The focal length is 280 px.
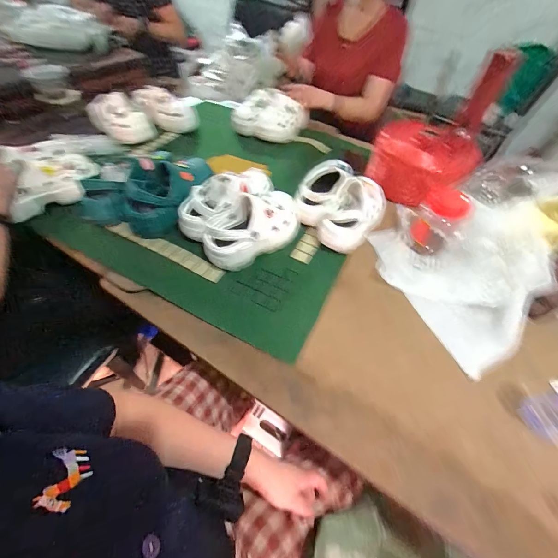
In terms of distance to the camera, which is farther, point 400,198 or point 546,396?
point 400,198

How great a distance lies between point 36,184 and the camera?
0.64m

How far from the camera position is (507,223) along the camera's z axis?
584 mm

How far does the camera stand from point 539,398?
1.411 feet

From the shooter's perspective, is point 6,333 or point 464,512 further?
point 6,333

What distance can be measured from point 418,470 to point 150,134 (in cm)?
108.0

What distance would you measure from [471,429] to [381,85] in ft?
3.88

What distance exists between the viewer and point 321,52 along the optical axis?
1075mm

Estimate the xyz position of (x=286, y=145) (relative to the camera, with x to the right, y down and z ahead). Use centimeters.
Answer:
(2.7, -46.6, 96.5)

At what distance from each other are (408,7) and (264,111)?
4.889 ft

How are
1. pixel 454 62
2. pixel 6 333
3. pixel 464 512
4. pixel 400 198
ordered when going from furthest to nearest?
pixel 454 62 → pixel 400 198 → pixel 6 333 → pixel 464 512

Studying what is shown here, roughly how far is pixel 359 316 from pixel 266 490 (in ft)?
1.10

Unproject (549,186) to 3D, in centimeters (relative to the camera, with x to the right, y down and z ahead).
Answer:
(63.4, -21.7, 65.0)

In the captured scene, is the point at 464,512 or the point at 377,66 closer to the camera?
the point at 464,512

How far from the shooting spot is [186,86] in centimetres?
125.0

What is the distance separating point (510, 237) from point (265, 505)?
2.273ft

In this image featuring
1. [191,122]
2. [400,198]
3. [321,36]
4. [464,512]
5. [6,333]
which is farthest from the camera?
[321,36]

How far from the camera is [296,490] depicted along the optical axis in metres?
0.41

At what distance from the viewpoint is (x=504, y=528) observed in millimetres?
364

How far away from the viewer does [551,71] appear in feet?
4.68

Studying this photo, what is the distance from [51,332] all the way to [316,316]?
60.1cm

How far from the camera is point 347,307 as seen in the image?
57.2 centimetres

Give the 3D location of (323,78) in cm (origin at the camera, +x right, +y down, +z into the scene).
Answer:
(19.0, -84.6, 116.8)
